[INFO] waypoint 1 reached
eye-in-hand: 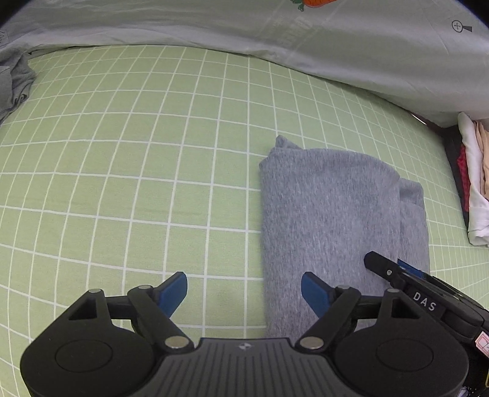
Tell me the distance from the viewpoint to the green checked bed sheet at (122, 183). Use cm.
20 cm from the camera.
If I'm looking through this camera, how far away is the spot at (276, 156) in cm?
Close to 24 cm.
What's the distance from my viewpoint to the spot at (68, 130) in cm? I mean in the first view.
That's 20 cm.
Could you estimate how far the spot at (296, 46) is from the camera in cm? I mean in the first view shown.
I'd say 31 cm.
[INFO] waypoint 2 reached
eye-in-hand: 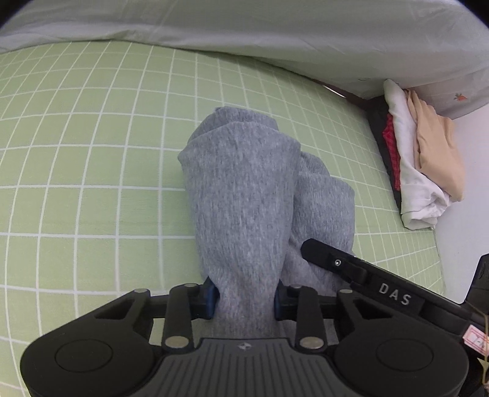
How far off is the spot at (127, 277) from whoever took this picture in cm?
14 cm.
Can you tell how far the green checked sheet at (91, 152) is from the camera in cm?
About 15 cm from the camera.
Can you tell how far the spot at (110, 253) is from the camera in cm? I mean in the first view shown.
The depth is 17 cm.
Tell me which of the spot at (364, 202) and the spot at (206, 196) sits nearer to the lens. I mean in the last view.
Going with the spot at (206, 196).
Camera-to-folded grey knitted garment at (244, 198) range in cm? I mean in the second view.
That's 11 cm.
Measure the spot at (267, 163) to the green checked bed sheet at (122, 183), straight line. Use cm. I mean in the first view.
Straight line: 15 cm.
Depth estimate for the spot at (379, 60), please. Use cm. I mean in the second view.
It's roughly 33 cm from the lens.
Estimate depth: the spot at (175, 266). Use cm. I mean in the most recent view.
The spot at (175, 266) sits about 16 cm away.
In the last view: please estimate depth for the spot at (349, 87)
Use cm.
The camera is 45 cm from the spot at (349, 87).
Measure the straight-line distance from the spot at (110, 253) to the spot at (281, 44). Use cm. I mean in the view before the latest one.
They're about 41 cm apart.
